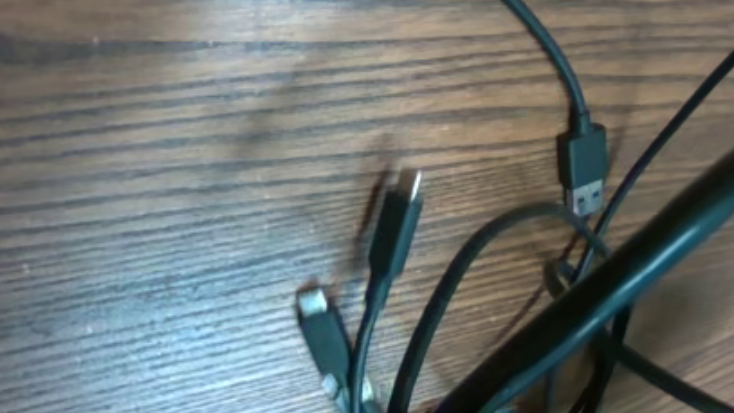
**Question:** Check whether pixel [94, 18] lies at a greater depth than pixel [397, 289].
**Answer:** No.

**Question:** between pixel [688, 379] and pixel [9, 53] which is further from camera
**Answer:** Pixel [688, 379].

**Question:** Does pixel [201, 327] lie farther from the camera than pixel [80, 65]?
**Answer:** Yes.

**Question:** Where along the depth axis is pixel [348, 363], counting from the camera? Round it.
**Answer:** Roughly 8 inches.

